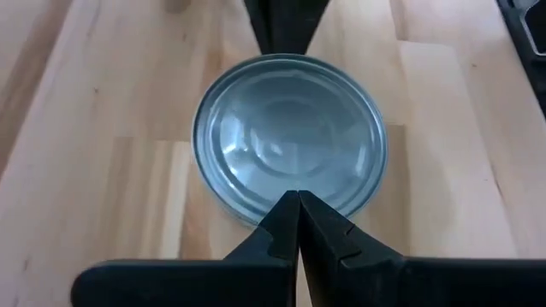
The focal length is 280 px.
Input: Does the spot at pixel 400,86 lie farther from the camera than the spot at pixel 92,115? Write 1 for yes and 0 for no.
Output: 1
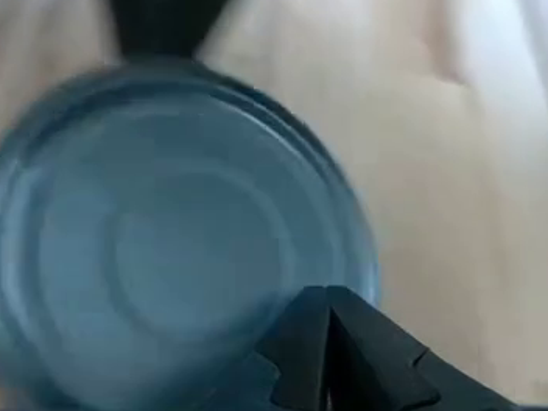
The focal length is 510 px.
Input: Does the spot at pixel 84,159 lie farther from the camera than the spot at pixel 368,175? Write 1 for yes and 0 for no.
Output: 0
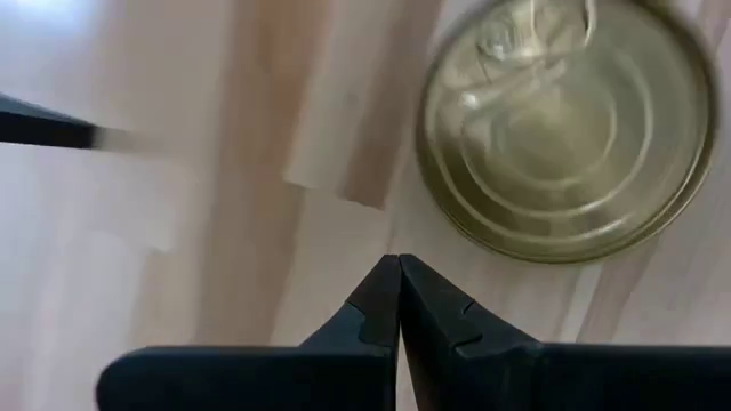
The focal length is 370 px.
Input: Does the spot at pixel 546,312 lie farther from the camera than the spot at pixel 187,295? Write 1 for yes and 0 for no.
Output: 0
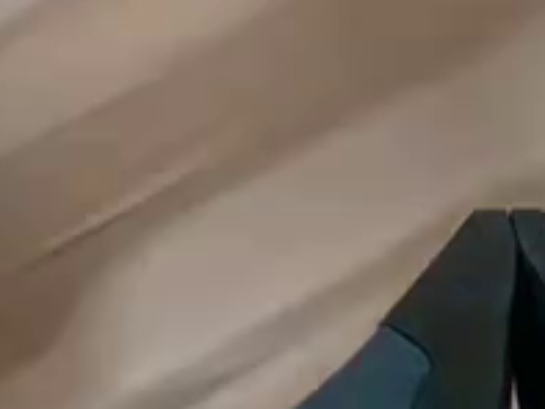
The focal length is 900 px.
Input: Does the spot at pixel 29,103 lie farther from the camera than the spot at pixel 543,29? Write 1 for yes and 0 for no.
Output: 1
